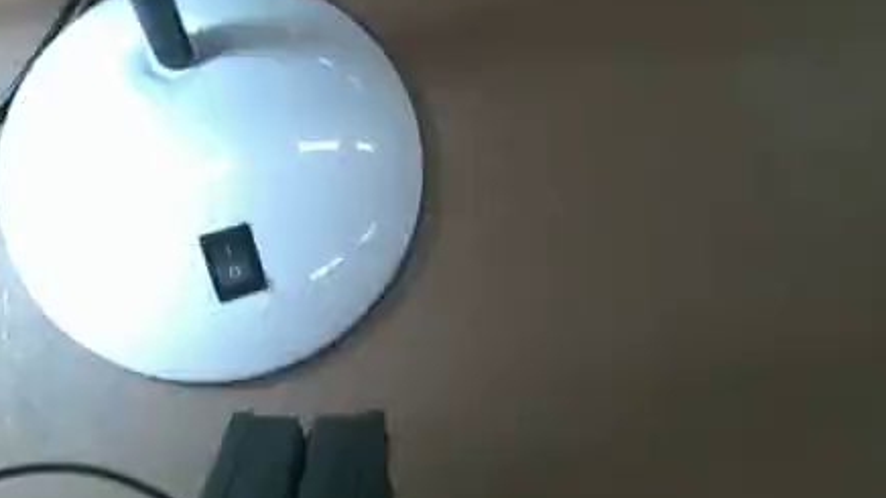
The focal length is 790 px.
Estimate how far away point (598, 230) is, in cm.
26.6
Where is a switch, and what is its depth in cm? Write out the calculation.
Position in the image: (234, 265)
Opposite edges: (223, 230), (245, 296)
Apparent span = √((245 − 223)² + (296 − 230)²) = 70 px
Actual span ≈ 2.2 cm
Distance = focal length × actual span ÷ apparent span = 790 × 2.2 ÷ 70 = 24.8 cm
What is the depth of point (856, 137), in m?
0.28
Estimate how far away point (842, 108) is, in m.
0.28
